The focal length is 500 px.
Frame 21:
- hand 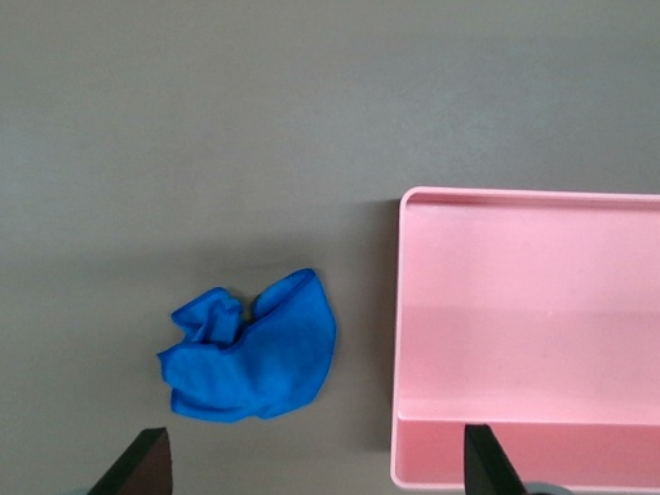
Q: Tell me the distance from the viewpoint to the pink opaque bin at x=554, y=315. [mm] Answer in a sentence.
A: The z-distance from the camera to the pink opaque bin at x=554, y=315 is 472 millimetres.
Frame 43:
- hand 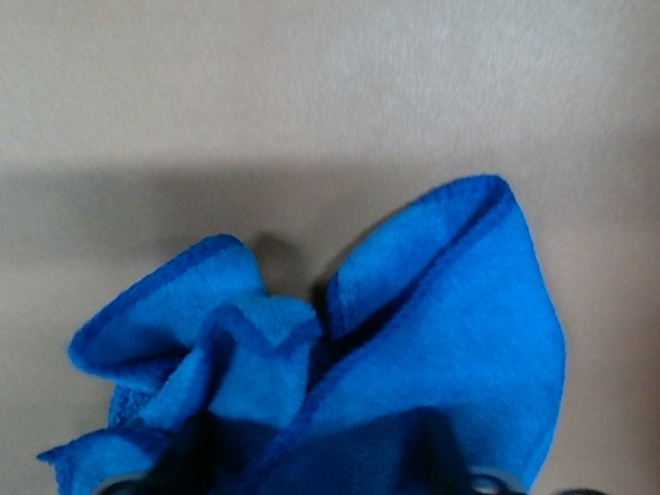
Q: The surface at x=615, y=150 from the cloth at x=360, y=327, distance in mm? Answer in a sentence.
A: A string stretched from the surface at x=615, y=150 to the cloth at x=360, y=327 would measure 95 millimetres.
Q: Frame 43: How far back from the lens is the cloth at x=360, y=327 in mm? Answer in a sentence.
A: The estimated depth of the cloth at x=360, y=327 from the camera is 144 millimetres.
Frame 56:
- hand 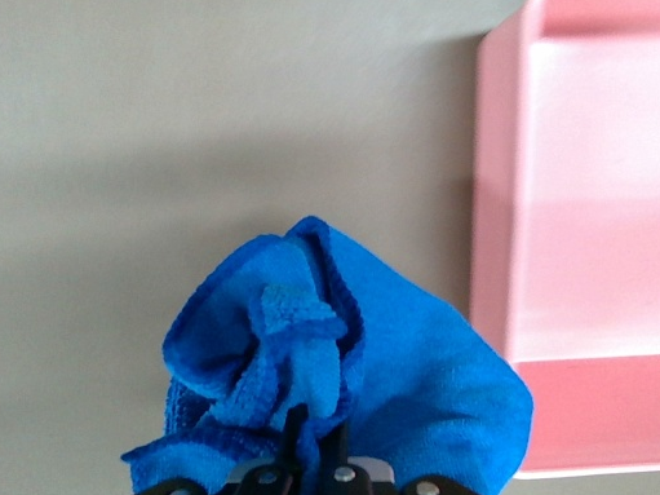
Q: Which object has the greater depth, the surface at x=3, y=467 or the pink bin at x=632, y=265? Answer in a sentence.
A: Of the surface at x=3, y=467 and the pink bin at x=632, y=265, the more distant from the viewpoint is the surface at x=3, y=467.
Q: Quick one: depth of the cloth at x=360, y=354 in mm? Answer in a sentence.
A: The camera is separated from the cloth at x=360, y=354 by 177 millimetres.
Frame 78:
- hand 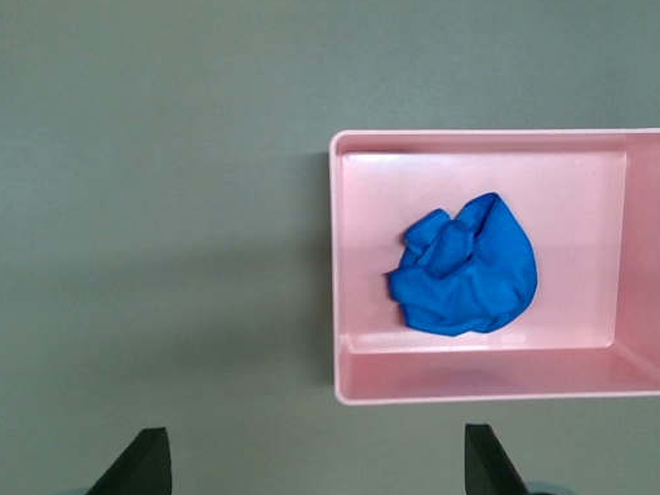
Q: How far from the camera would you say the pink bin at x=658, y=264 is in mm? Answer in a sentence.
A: The pink bin at x=658, y=264 has a depth from the camera of 472 millimetres.
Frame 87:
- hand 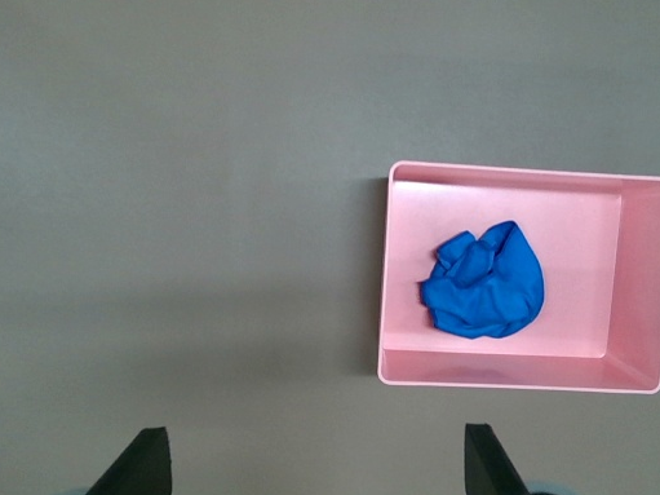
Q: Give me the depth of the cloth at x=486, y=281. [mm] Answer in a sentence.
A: From the viewpoint of this photo, the cloth at x=486, y=281 is 601 millimetres away.
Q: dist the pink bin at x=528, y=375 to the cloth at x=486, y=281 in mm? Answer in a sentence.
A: The segment joining the pink bin at x=528, y=375 and the cloth at x=486, y=281 has a length of 121 millimetres.
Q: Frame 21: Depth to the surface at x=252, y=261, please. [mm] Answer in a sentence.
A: The distance between the camera and the surface at x=252, y=261 comes out to 485 millimetres.
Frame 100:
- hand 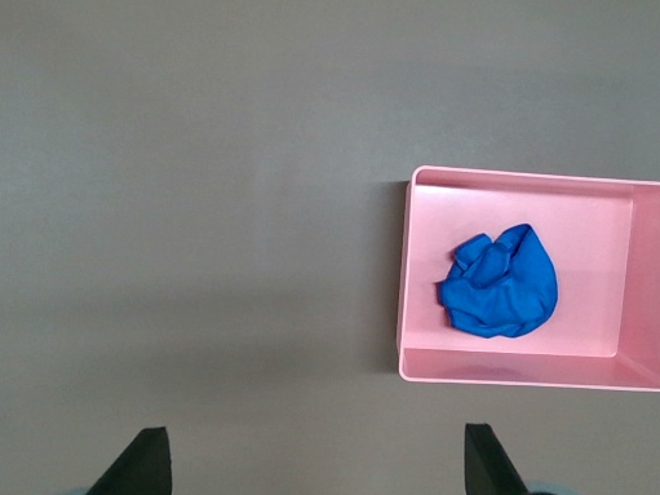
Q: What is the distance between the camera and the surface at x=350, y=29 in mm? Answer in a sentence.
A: Looking through the camera, the surface at x=350, y=29 is about 630 millimetres away.
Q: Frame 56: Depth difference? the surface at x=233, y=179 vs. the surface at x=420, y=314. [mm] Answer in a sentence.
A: The surface at x=233, y=179 is more remote from the camera than the surface at x=420, y=314 by 118 millimetres.
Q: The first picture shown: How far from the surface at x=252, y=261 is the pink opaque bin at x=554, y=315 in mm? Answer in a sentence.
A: The 3D distance between the pink opaque bin at x=554, y=315 and the surface at x=252, y=261 comes to 296 millimetres.
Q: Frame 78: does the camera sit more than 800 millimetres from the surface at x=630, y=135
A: No
